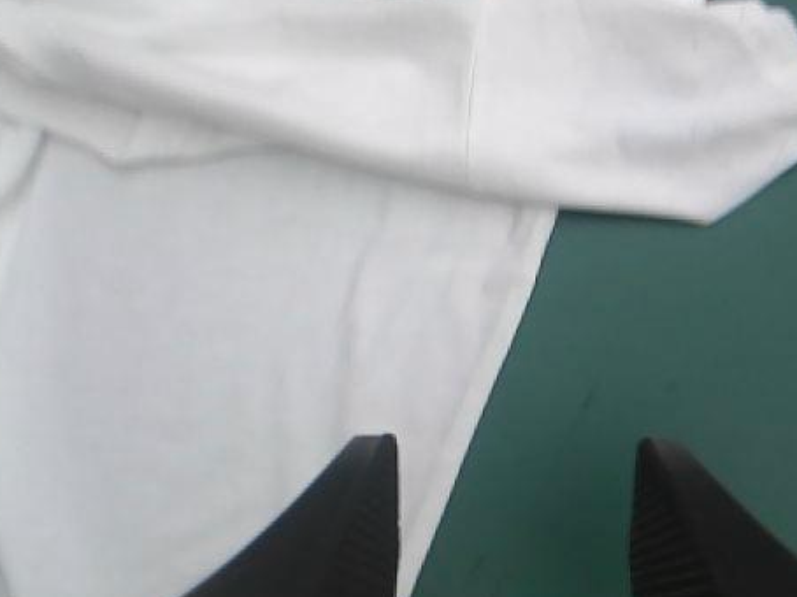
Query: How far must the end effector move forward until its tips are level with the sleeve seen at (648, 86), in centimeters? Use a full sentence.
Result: Depth-wise, along the approach, the sleeve seen at (648, 86) lies in front of the fingers by 30.3 centimeters.
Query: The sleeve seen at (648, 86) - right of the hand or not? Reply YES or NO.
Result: YES
